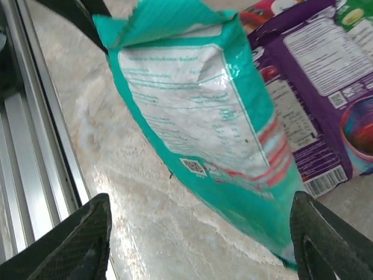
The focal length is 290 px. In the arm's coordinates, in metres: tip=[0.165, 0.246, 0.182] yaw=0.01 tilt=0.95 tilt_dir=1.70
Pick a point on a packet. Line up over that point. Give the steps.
Packet: pixel (200, 116)
Where the gripper would land: (236, 237)
Gap right in the picture ≈ 0.001 m
Gap up in the picture ≈ 0.030 m
Picture right, in the arm's axes = (cos(yaw), sin(yaw)) = (cos(0.01), sin(0.01)) = (1.000, 0.010)
Picture up, in the arm's axes = (-sin(yaw), cos(yaw)) = (-0.010, 1.000)
Move = gap right × picture right + gap up × picture up = 0.001 × (1.000, 0.010) + 0.030 × (-0.010, 1.000) = (0.001, 0.030) m
Goal = tip + move = (0.165, 0.246) + (0.001, 0.030) = (0.166, 0.276) m
Distance to move = √(0.001² + 0.030²) = 0.030 m
Lined up to begin with (within 0.02 m)? 0.030 ≥ 0.02, so no
